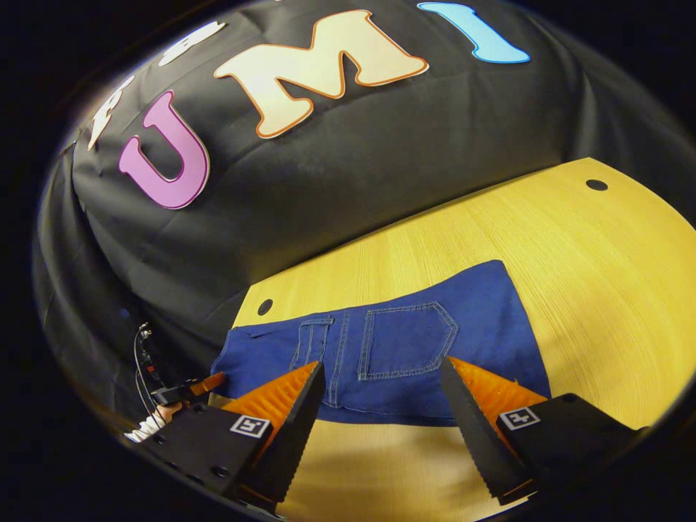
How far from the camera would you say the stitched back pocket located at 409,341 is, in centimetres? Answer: around 25.8 cm
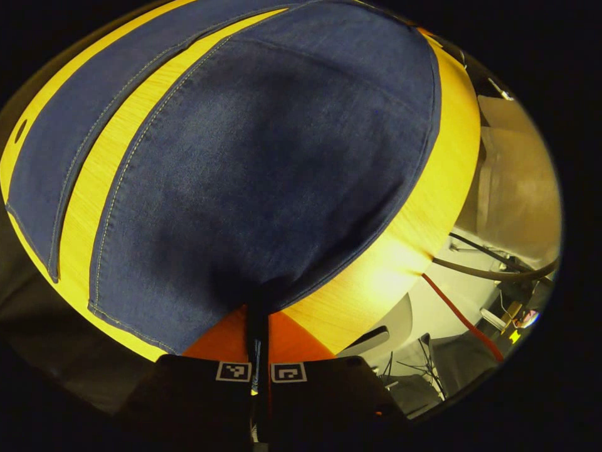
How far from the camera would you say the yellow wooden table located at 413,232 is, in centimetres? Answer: around 15.3 cm
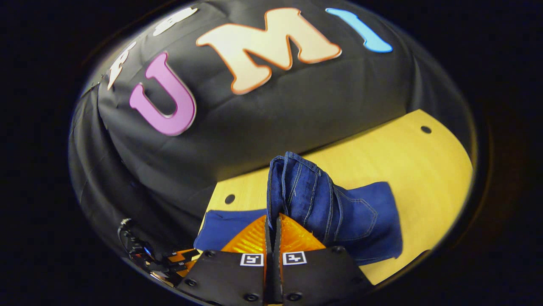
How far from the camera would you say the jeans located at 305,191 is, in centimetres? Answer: around 13.6 cm
